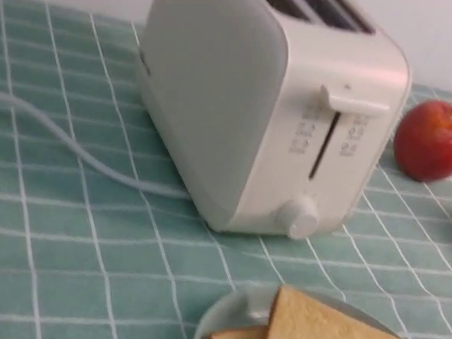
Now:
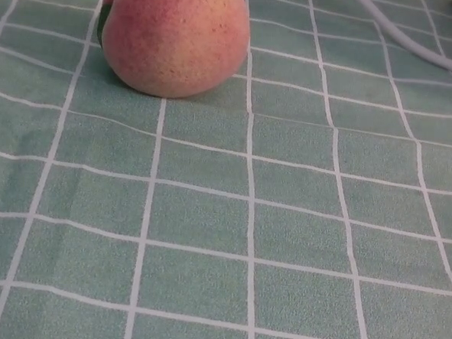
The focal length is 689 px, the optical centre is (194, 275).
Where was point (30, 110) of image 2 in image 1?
out of view
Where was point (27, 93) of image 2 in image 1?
out of view
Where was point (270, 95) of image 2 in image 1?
out of view
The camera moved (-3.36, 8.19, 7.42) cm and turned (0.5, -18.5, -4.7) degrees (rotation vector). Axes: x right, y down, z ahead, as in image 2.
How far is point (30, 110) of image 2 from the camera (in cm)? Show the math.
Match in image 1: out of view, so can't triangulate
Depth by eye ≈ 32.2 cm
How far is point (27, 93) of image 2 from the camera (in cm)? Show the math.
Match in image 1: out of view, so can't triangulate
Depth by eye ≈ 33.0 cm
